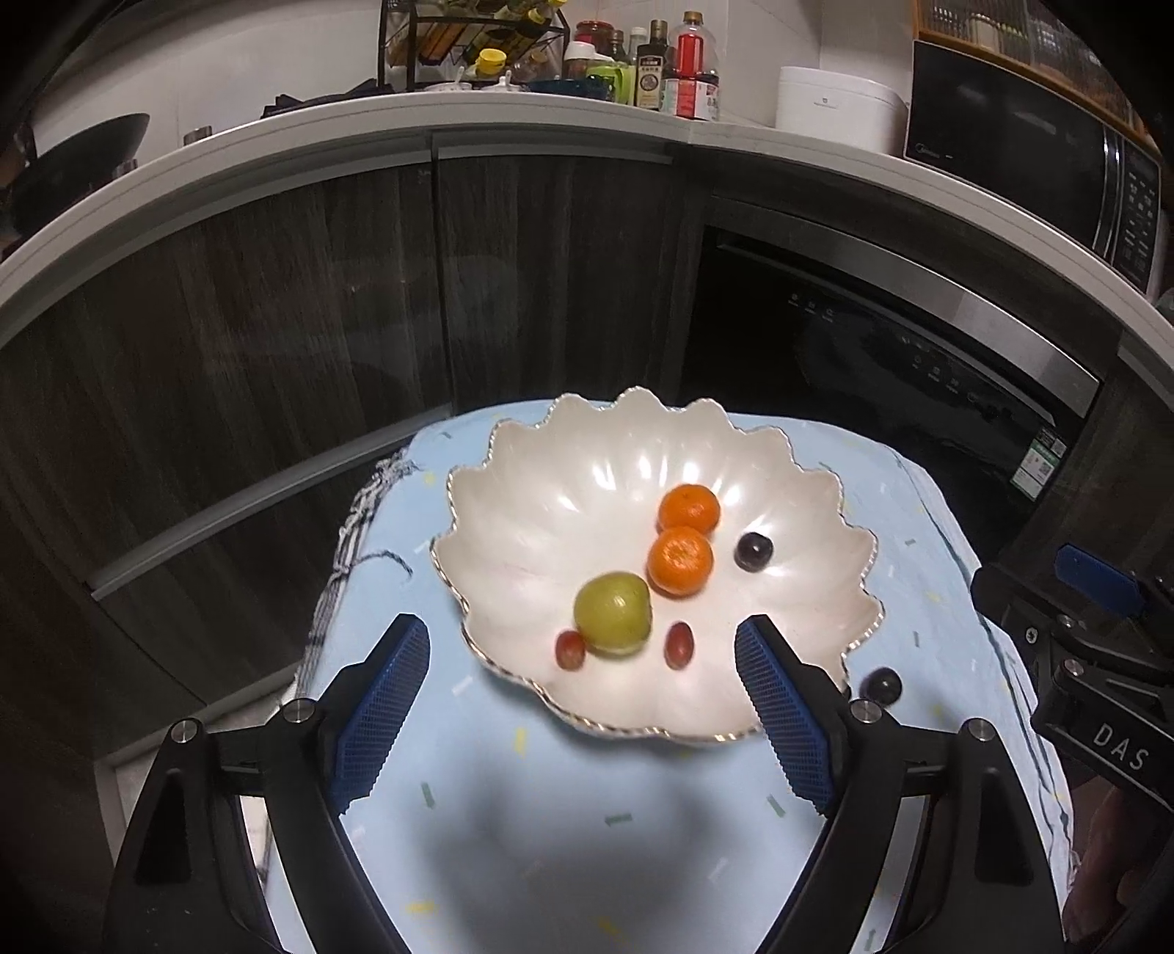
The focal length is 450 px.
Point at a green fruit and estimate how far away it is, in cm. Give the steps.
Location: (613, 607)
Endpoints: (612, 572), (612, 653)
Apparent span = 653 − 572 = 81 px
True span ≈ 4.6 cm
Depth = focal length × true span / apparent span = 450 × 4.6 / 81 = 25.6 cm
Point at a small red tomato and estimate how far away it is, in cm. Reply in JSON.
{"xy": [679, 643], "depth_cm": 25.4}
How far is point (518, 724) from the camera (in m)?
0.233
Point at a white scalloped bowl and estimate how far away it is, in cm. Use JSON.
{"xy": [560, 505], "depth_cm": 34.4}
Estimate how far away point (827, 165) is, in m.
0.356
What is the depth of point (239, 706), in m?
0.566
